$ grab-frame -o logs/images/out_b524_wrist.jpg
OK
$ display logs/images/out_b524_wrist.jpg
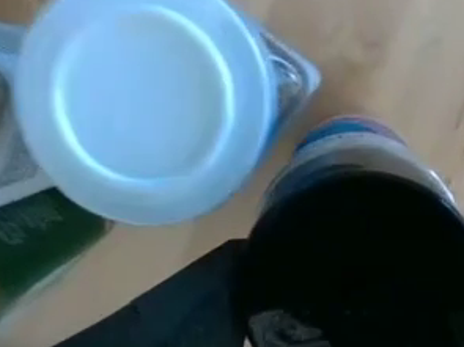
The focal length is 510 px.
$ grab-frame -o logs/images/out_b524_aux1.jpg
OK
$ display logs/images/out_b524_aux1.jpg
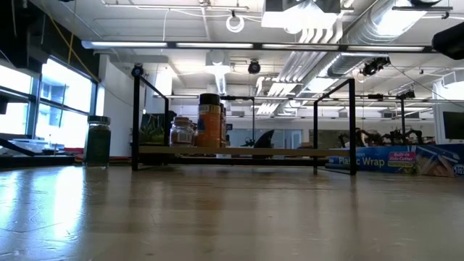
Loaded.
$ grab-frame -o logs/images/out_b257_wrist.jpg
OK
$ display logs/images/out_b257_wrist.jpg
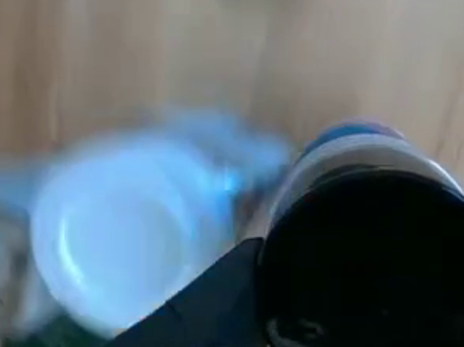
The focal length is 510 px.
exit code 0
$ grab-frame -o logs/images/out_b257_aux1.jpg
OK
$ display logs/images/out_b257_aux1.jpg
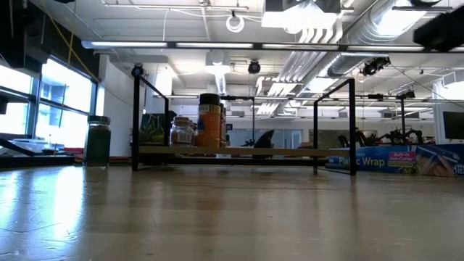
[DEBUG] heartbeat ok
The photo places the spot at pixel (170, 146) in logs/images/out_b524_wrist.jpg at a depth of 3.8 in.
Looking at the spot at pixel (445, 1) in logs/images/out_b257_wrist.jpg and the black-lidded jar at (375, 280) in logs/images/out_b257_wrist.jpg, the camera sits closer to the black-lidded jar at (375, 280) in logs/images/out_b257_wrist.jpg.
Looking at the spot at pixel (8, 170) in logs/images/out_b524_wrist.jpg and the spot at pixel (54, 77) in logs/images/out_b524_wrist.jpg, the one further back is the spot at pixel (8, 170) in logs/images/out_b524_wrist.jpg.
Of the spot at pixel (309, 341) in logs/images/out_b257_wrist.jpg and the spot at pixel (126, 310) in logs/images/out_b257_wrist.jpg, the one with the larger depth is the spot at pixel (126, 310) in logs/images/out_b257_wrist.jpg.
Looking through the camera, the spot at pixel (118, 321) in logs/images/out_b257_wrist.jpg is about 5.0 in away.
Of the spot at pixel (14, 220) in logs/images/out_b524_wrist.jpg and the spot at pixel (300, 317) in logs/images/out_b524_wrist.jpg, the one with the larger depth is the spot at pixel (14, 220) in logs/images/out_b524_wrist.jpg.
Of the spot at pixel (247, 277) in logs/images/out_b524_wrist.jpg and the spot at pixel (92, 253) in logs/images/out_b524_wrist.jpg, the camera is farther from the spot at pixel (92, 253) in logs/images/out_b524_wrist.jpg.
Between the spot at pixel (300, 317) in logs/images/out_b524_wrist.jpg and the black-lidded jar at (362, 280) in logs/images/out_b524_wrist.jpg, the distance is 0.5 in.
